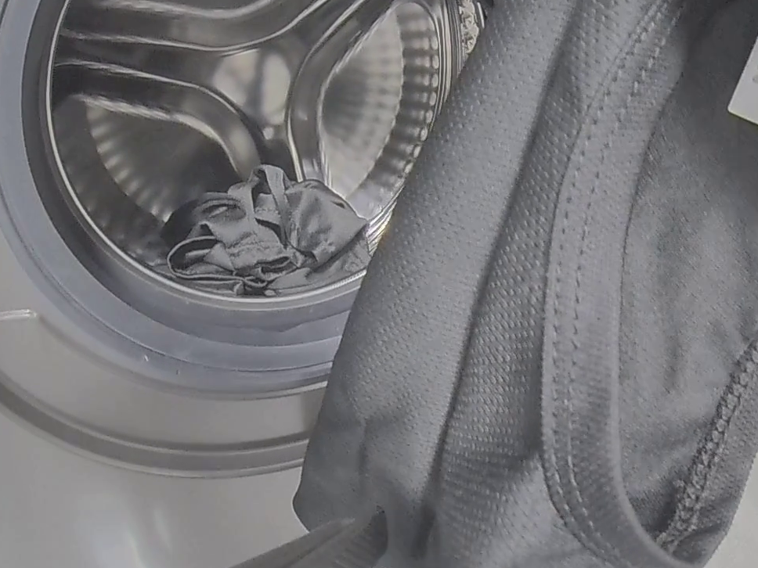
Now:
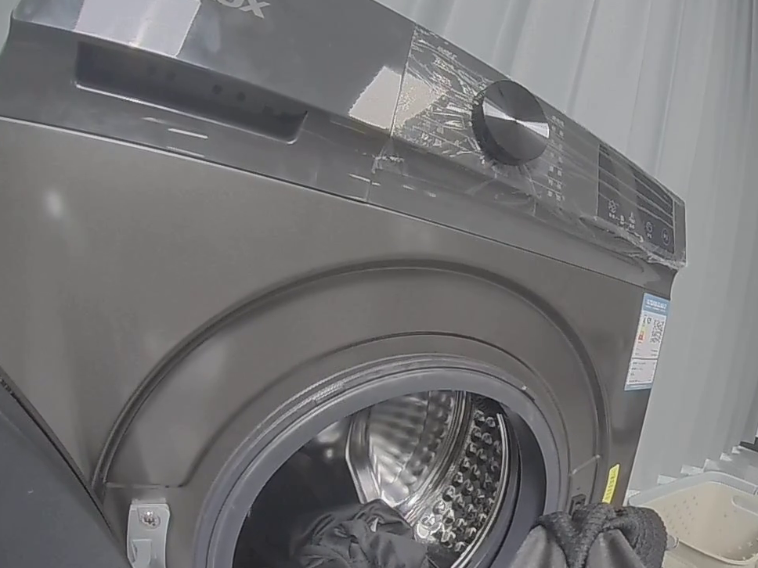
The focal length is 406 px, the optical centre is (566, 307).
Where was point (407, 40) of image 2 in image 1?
out of view
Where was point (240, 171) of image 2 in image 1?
out of view
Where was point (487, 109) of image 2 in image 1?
out of view
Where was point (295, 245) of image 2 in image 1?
out of view
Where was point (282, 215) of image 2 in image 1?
out of view
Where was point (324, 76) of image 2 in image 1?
out of view
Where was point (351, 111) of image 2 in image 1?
out of view
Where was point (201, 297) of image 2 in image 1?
out of view
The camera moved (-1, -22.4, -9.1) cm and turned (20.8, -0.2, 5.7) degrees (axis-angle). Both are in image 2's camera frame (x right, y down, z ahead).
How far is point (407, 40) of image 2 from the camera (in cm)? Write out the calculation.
Match in image 1: out of view, so can't triangulate
Depth by eye ≈ 21.5 cm
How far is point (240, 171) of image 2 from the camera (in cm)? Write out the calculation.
Match in image 1: out of view, so can't triangulate
Depth by eye ≈ 16.3 cm
